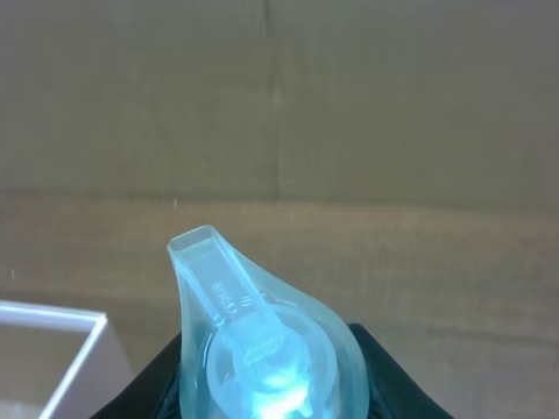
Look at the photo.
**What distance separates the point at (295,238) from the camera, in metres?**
Roughly 0.390 metres.

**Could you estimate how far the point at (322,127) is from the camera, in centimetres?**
Roughly 38.7 centimetres.

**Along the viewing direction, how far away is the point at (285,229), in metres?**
Roughly 0.402 metres.

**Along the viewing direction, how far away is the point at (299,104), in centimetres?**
Roughly 37.6 centimetres.

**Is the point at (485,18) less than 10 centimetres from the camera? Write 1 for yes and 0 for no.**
0

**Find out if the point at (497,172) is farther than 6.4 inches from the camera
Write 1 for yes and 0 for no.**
1

